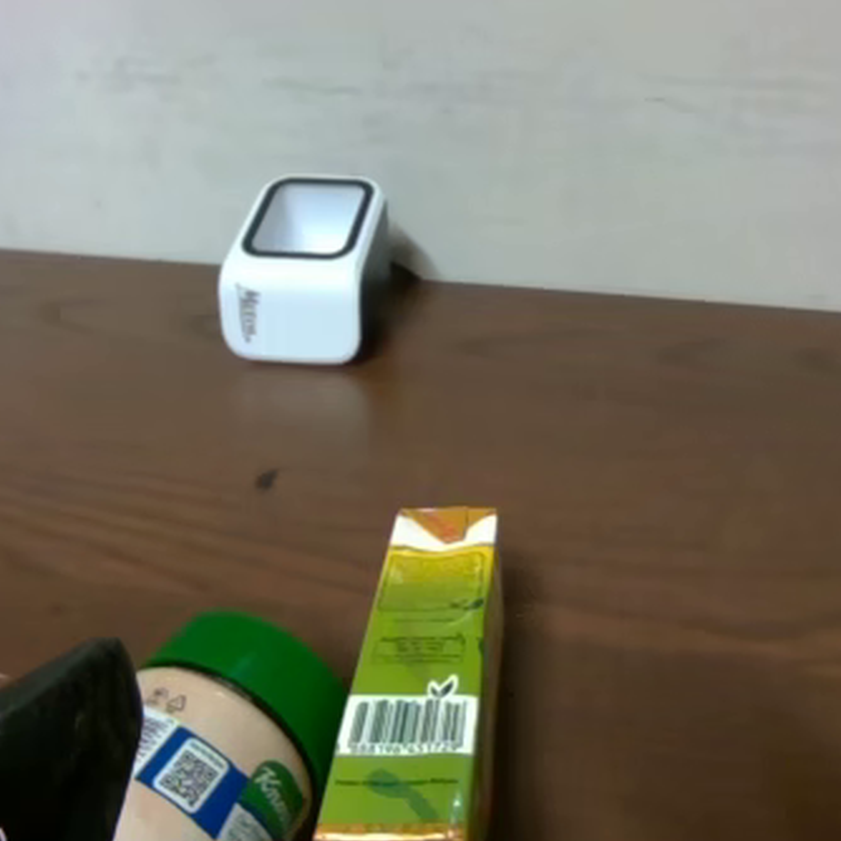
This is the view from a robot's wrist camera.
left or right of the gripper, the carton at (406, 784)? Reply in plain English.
Relative to the gripper, the carton at (406, 784) is on the left.

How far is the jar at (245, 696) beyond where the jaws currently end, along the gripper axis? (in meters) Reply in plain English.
The along-axis distance from the fingertips to the jar at (245, 696) works out to 0.096 meters.

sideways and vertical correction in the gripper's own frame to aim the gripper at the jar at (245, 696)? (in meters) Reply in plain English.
To line the gripper up with the jar at (245, 696) in its own frame, it should move 0.080 meters left and 0.093 meters down.

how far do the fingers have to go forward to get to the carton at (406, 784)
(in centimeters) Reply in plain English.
Along the tool axis, the carton at (406, 784) sits beyond the tool tip by 7.6 centimeters.

